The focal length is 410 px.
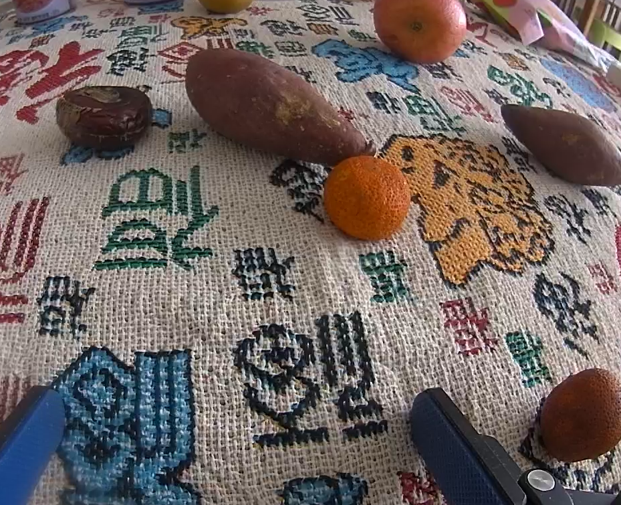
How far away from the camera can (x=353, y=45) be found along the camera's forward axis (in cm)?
28.4

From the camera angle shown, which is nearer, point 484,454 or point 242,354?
point 484,454

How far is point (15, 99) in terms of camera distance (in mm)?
200

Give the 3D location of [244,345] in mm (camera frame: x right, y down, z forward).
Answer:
(-20, 28, 122)

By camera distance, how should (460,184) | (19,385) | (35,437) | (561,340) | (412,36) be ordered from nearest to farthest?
(35,437)
(19,385)
(561,340)
(460,184)
(412,36)

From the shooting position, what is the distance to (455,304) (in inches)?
5.71

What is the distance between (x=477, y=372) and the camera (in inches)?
5.02

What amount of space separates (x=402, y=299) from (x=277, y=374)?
0.173 ft

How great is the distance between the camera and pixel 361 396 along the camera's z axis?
0.12 meters

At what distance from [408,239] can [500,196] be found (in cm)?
6.9

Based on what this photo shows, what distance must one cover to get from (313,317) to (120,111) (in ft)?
0.40

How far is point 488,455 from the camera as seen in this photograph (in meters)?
0.08

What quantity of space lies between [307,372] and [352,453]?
1.11 inches

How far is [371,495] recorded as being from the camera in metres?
0.10

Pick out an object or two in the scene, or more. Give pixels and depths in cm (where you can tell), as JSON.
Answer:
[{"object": "large sweet potato", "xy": [275, 107], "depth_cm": 15.9}, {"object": "dark round fruit", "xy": [103, 116], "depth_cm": 15.4}, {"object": "dull orange fruit", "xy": [583, 415]}, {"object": "smaller sweet potato", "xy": [563, 143], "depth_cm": 19.7}, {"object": "snack bag", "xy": [525, 11], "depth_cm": 36.1}, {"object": "patterned tablecloth", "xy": [174, 286], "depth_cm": 13.1}]

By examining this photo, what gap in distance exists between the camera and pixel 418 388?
12.2 cm

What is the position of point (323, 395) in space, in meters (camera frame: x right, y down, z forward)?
(0.005, 0.042, 0.116)

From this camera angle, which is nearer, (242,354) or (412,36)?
(242,354)
